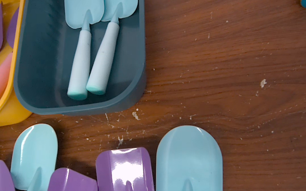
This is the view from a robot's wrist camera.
Of the spot at pixel (119, 13) and the spot at pixel (55, 187), nearest the camera position is the spot at pixel (55, 187).
Of the spot at pixel (180, 18) and the purple shovel at (126, 177), nearest the camera position is the purple shovel at (126, 177).
Of the spot at pixel (139, 119) and the spot at pixel (235, 181), nearest the camera position is the spot at pixel (235, 181).
In this image, the depth of the spot at pixel (97, 73) is roughly 0.259 metres.
From the lens, the spot at pixel (3, 102) is about 0.217 metres away.
